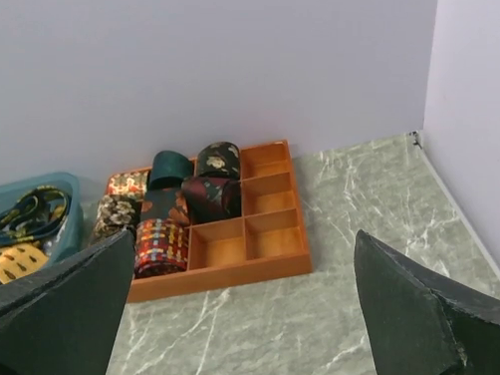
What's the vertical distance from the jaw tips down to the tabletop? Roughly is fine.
Around 38 cm.
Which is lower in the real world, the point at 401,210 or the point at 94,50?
The point at 401,210.
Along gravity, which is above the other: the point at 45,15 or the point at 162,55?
The point at 45,15.
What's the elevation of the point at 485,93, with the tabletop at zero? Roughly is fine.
Around 17 cm.
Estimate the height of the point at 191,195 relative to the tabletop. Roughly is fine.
Around 9 cm.
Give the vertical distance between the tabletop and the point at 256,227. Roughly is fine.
Around 2 cm.
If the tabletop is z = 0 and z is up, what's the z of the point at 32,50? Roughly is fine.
Around 30 cm.
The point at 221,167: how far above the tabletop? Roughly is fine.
Around 7 cm.
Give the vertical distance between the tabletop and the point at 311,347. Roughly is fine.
Around 0 cm.
